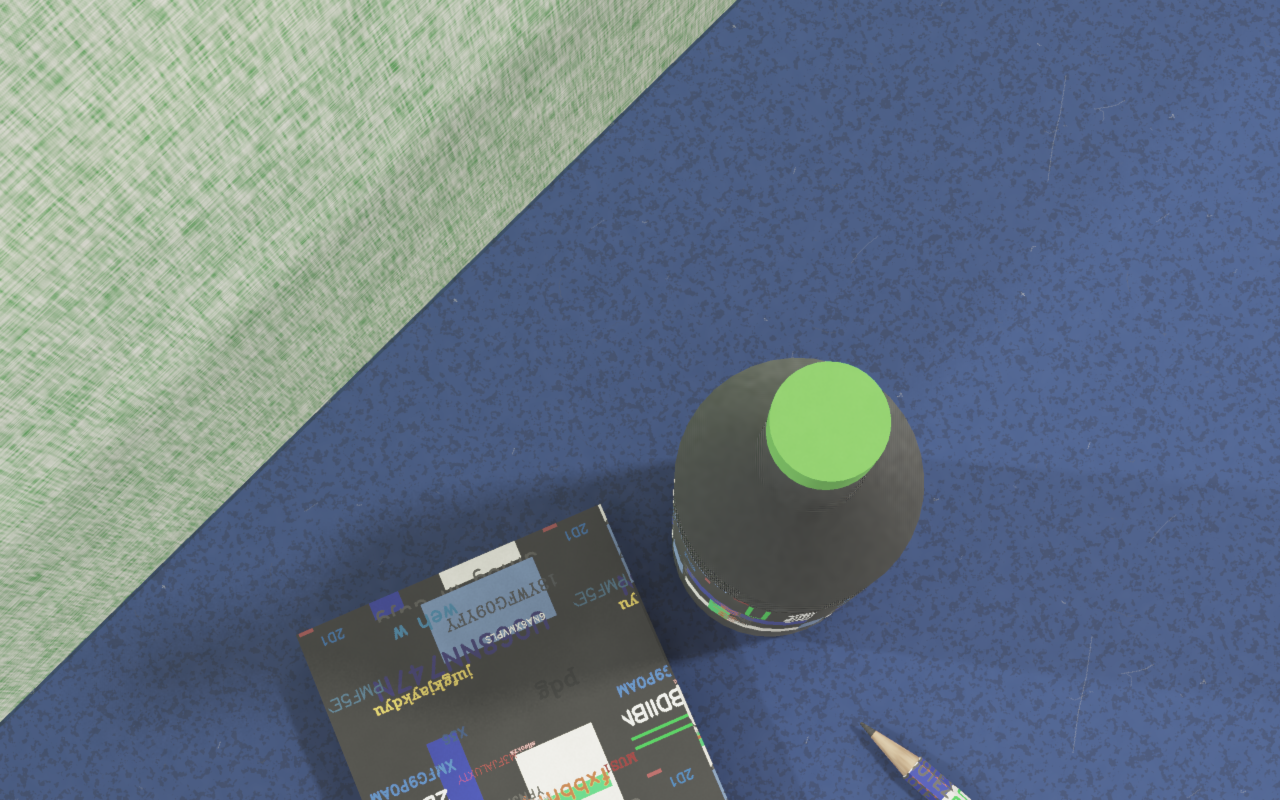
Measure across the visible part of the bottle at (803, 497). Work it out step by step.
True size ≈ 7.5 cm
Edges: (673, 497), (923, 497)
Apparent size = 923 - 673 = 250 px
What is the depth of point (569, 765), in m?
0.751
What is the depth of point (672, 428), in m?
0.795
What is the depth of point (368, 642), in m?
0.760
